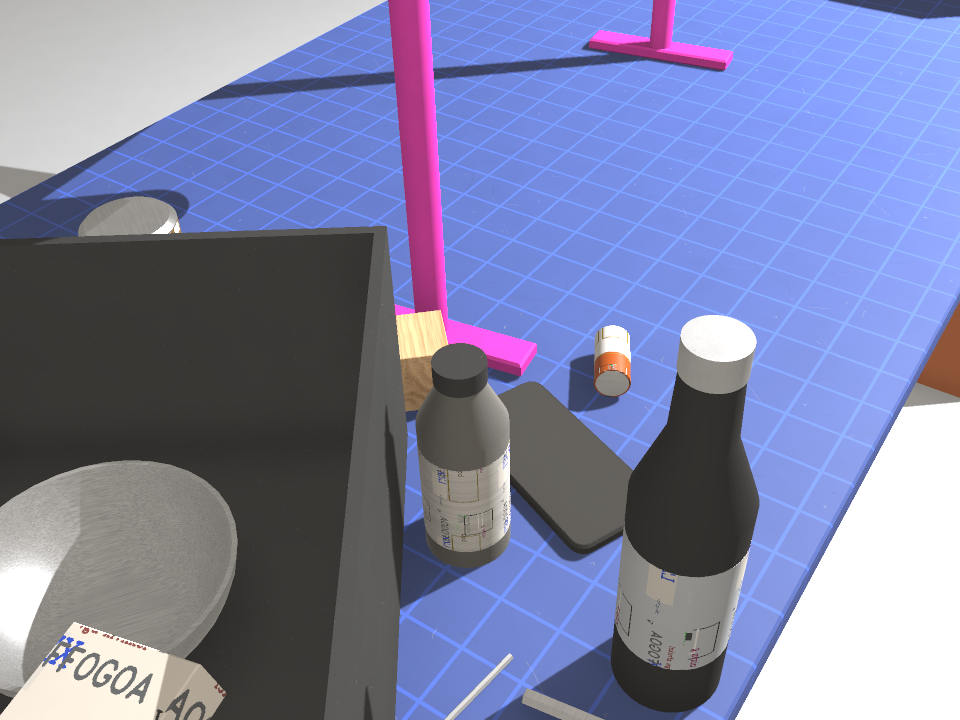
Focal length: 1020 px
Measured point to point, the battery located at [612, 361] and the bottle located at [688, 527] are 0.279 metres apart.
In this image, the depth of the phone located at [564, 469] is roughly 0.661 metres.
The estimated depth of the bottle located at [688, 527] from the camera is 0.445 metres.
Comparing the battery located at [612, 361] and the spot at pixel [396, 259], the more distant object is the spot at pixel [396, 259].
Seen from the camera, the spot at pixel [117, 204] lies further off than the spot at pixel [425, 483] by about 0.127 metres.
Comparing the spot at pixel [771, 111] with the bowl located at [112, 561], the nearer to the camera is the bowl located at [112, 561].
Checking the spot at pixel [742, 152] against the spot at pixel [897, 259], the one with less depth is the spot at pixel [897, 259].
